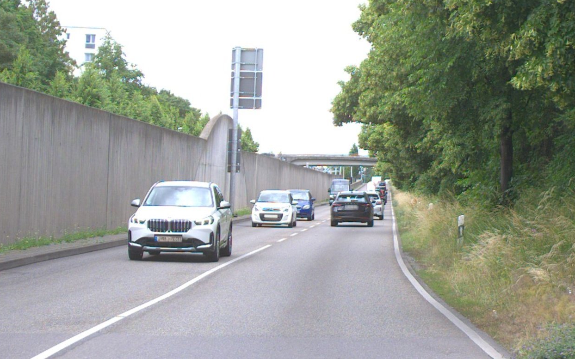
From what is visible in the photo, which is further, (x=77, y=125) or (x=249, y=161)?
(x=249, y=161)

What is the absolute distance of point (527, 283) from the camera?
20978mm

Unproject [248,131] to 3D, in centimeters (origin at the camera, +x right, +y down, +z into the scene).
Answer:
(-181, -223, 7409)

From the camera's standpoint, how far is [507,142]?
38.4m

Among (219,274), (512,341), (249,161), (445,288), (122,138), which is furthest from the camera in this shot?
(249,161)

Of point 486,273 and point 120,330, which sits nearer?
point 120,330

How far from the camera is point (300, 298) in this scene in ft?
70.8

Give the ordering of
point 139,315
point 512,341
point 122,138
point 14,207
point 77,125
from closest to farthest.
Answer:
point 512,341 → point 139,315 → point 14,207 → point 77,125 → point 122,138

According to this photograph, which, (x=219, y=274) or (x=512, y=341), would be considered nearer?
(x=512, y=341)

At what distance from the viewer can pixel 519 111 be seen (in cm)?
3529

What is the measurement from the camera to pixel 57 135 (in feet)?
115

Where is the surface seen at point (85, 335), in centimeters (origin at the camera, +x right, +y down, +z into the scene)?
(-202, 156, 1589)

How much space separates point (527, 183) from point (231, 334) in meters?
22.6

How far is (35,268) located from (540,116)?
13.6 m

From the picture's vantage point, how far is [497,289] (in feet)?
74.1

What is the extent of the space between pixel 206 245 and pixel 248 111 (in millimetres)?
42125

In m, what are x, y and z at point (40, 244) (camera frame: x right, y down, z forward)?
(-4.98, 1.29, 31.88)

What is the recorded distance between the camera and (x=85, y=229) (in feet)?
125

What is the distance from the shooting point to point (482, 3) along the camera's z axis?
18.0m

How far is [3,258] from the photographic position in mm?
26890

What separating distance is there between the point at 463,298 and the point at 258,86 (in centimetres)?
5332

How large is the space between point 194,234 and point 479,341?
55.7ft

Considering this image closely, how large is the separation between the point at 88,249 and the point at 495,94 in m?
9.89
